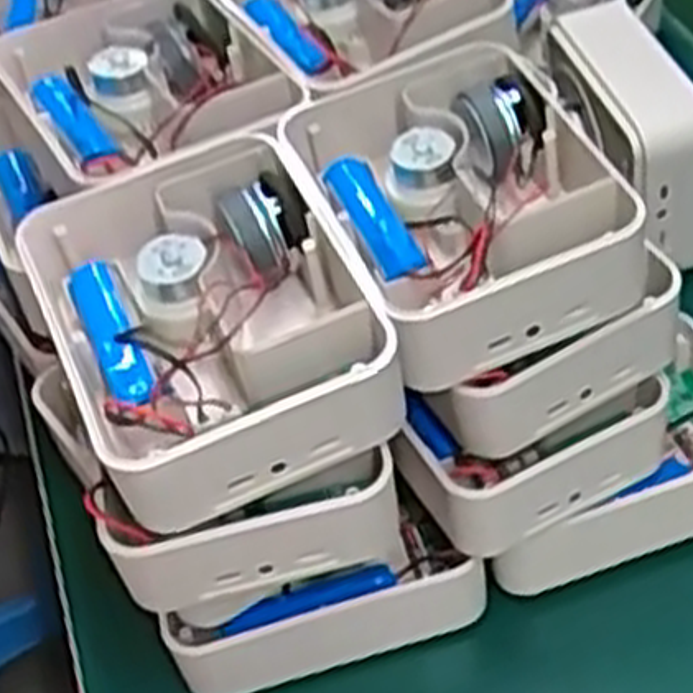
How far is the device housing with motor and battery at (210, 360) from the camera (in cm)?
43.1
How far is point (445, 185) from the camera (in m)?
0.446
